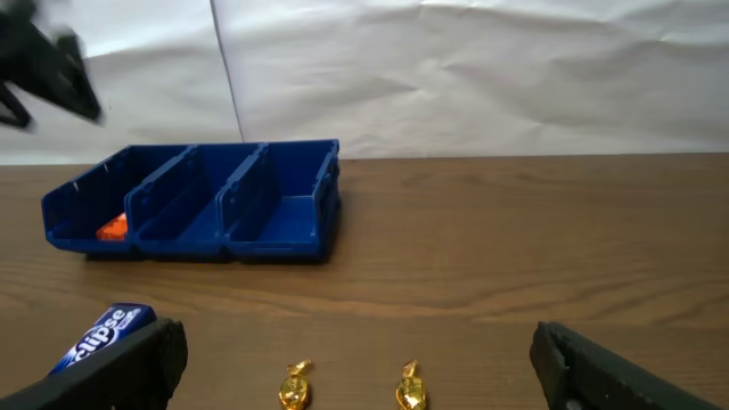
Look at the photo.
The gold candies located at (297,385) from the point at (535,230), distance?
30.8 centimetres.
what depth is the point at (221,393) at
26.8 centimetres.
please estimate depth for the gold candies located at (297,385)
26.5 centimetres.
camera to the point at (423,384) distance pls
26.3 centimetres.
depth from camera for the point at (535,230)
42.3 centimetres.
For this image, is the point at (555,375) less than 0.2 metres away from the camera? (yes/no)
Yes.
